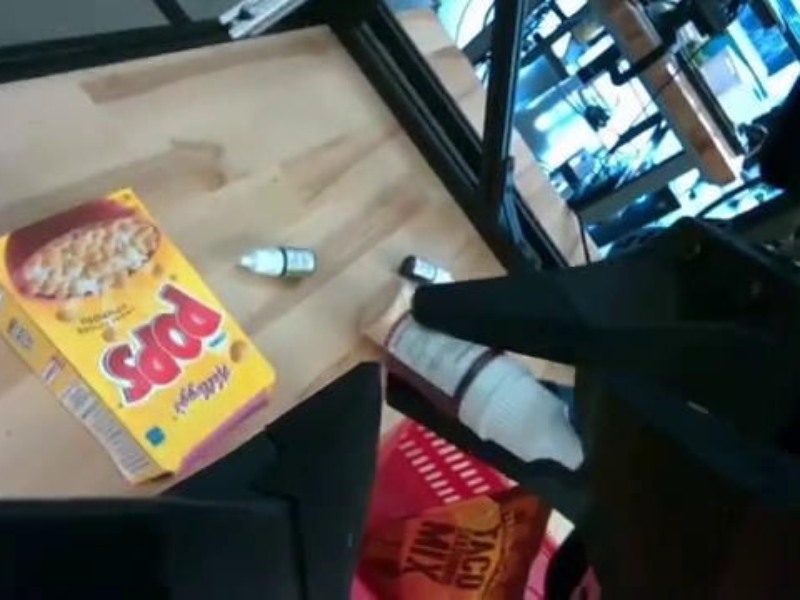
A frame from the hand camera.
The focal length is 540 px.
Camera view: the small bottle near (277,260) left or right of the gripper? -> left
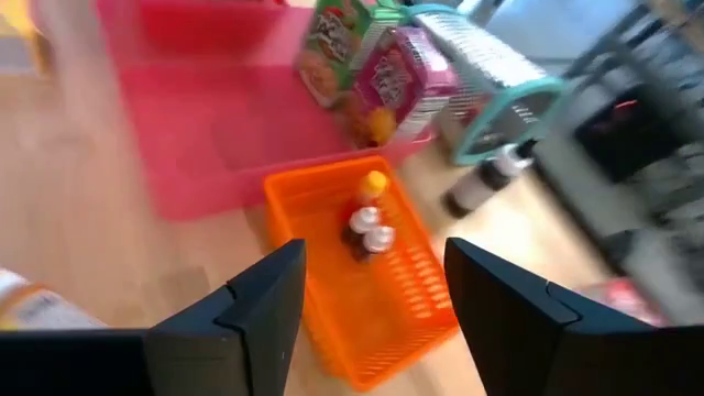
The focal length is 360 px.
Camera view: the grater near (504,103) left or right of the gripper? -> right
